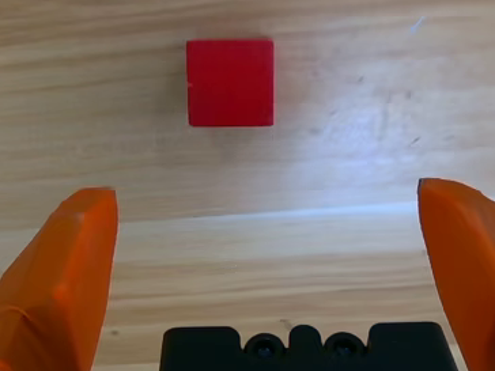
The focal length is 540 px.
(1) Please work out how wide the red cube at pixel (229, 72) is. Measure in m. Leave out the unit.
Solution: 0.039
